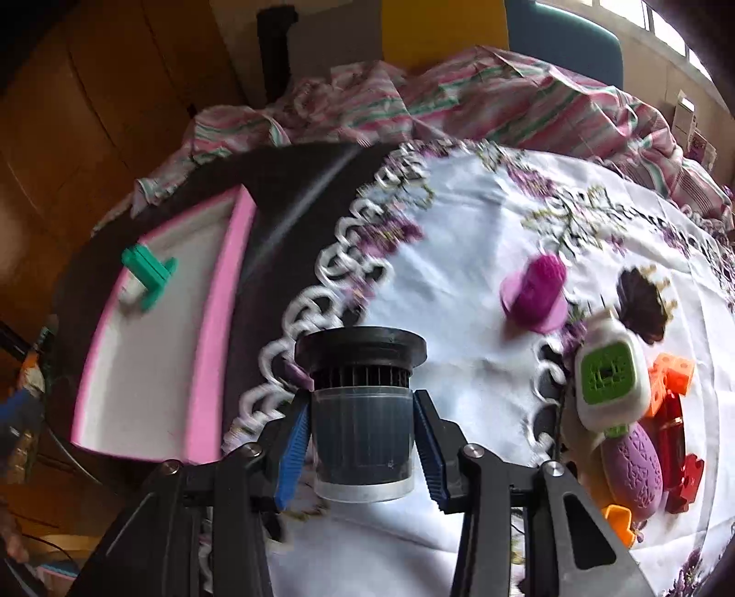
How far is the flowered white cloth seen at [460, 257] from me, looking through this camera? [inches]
8.5
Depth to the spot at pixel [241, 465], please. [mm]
67
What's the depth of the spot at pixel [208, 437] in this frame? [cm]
15.0
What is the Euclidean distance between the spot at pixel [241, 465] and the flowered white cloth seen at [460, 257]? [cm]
20.9
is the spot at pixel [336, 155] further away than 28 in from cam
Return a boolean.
false
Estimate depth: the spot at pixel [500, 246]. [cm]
21.7
